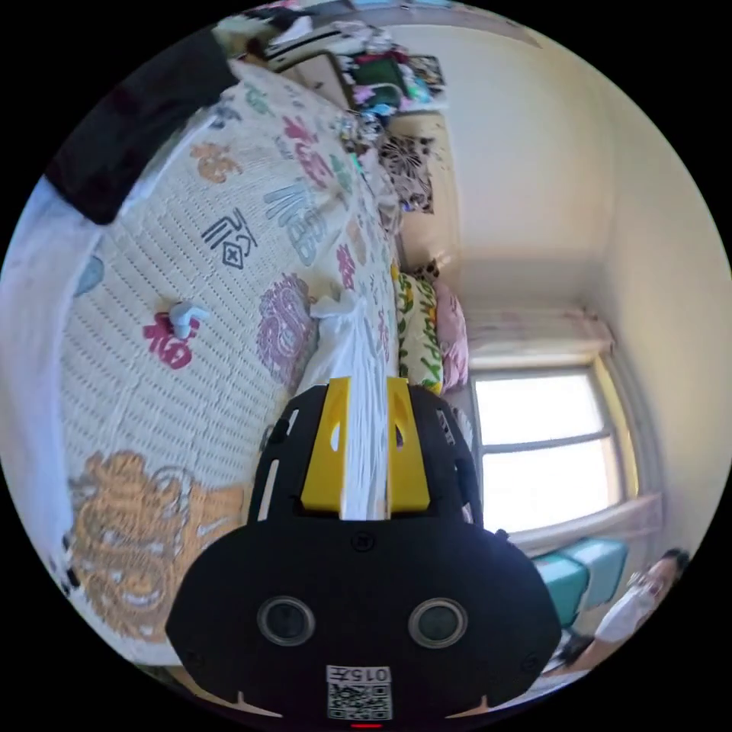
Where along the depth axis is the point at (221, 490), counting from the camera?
14 centimeters
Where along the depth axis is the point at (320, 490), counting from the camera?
6 centimeters
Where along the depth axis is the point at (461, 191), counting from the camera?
121 centimeters
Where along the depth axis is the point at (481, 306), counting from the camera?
194 centimeters
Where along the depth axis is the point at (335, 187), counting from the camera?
38 centimeters
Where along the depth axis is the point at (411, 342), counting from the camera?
122 centimeters
